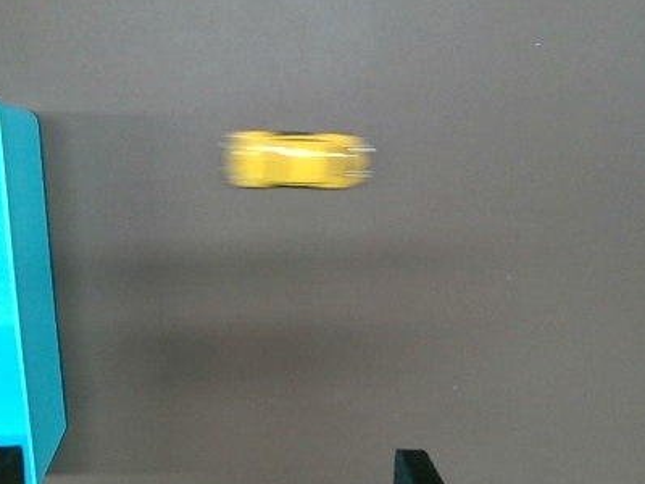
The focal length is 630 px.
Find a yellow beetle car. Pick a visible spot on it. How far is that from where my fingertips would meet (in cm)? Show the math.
Where the fingertips would meet: pixel (212, 459), depth: about 16.4 cm
Yellow beetle car: pixel (316, 160), depth: about 52.0 cm
Ahead = object depth - fingertip depth = 52.0 - 16.4 = 35.6 cm
Right of the fingertips: about 6.4 cm
Down from the fingertips: about -11.4 cm
Total distance = sqrt(ahead^2 + right^2 + down^2) = sqrt(35.6^2 + 6.4^2 + (-11.4)^2) = 37.9 cm
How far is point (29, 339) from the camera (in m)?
0.46
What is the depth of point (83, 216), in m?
0.54
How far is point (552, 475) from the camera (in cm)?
57.3
